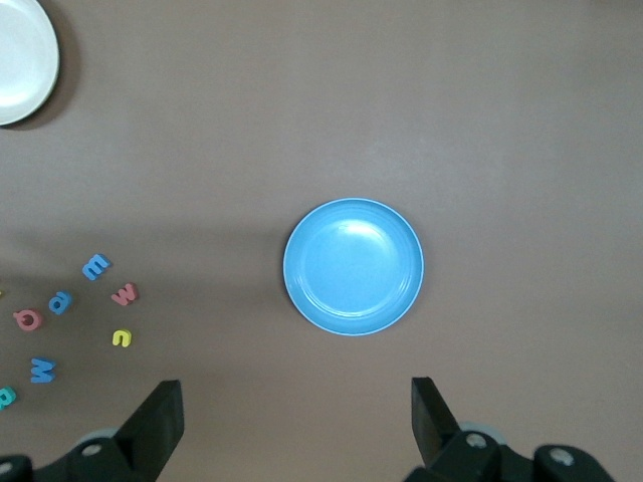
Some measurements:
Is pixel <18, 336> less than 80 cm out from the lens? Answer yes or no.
Yes
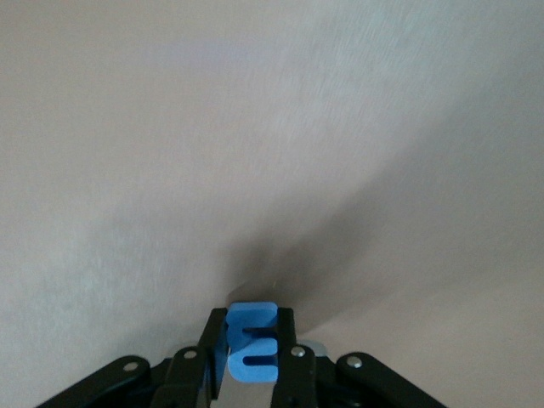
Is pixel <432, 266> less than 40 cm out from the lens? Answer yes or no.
Yes
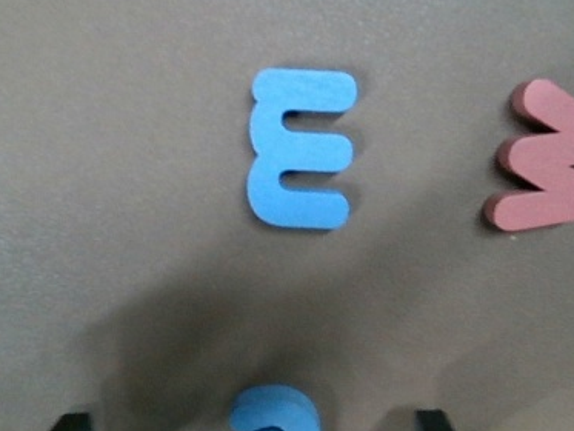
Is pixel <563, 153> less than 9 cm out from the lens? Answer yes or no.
No
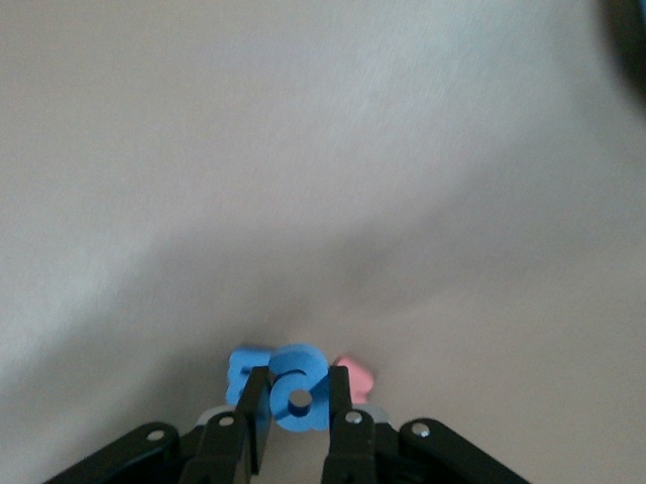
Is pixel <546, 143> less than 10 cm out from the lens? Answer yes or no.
No
